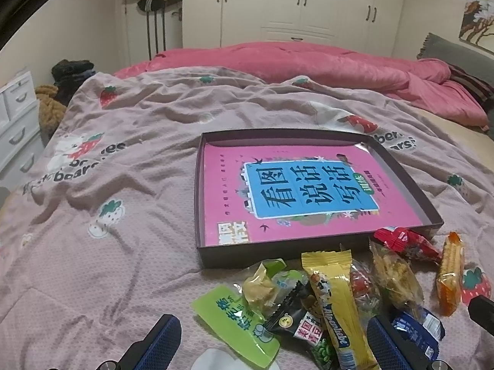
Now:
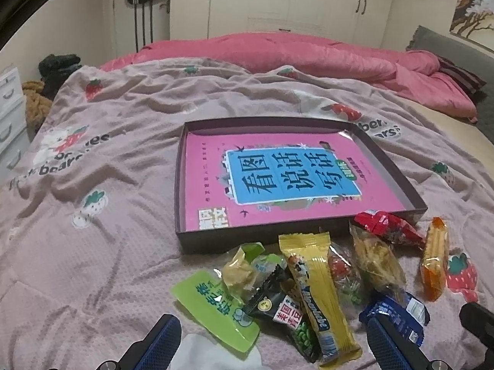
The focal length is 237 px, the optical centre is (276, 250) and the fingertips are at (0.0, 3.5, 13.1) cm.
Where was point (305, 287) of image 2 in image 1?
[326, 305]
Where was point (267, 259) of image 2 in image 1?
[288, 275]
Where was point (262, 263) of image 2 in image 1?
[283, 279]
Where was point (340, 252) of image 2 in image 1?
[360, 269]
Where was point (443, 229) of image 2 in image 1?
[459, 244]
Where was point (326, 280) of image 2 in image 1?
[348, 298]
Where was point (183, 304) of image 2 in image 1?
[204, 318]
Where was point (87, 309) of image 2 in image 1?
[103, 320]
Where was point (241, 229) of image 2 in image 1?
[262, 245]
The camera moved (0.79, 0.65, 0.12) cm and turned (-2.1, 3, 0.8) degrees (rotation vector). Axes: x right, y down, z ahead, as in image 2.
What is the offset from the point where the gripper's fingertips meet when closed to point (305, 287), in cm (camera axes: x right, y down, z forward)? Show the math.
Same point in image 1: (326, 305)
Lens distortion: small
With the camera's turn undone = (326, 305) rotated by (2.1, -3, -0.8) degrees = (314, 295)
Parallax in x = 314 - 305 = 9 px, too small to triangulate
Depth: about 16.6 cm
Right of the camera = (x - centre x) * depth / focal length = (305 - 276) * 16.6 / 237 = 2.0 cm
Down from the camera = (y - centre y) * depth / focal length = (287 - 250) * 16.6 / 237 = 2.6 cm
Offset = (right, down, depth) - fingertips = (2.0, 2.6, 16.6) - (0.0, 3.5, 13.1) = (2.0, -0.9, 3.5) cm
Would the fingertips close on that exact spot? no
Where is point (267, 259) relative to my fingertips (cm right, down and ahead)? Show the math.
Same point in image 1: (288, 275)
Lens distortion: small
With the camera's turn undone = (288, 275) rotated by (2.1, -3, -0.8) degrees = (276, 266)
Parallax in x = 276 - 267 = 9 px, too small to triangulate
Depth: about 20.6 cm
Right of the camera = (x - centre x) * depth / focal length = (267 - 276) * 20.6 / 237 = -0.8 cm
Down from the camera = (y - centre y) * depth / focal length = (259 - 250) * 20.6 / 237 = 0.8 cm
Offset = (right, down, depth) - fingertips = (-0.8, 0.8, 20.6) - (0.0, 3.5, 13.1) = (-0.8, -2.7, 7.5) cm
Would the fingertips close on that exact spot? no
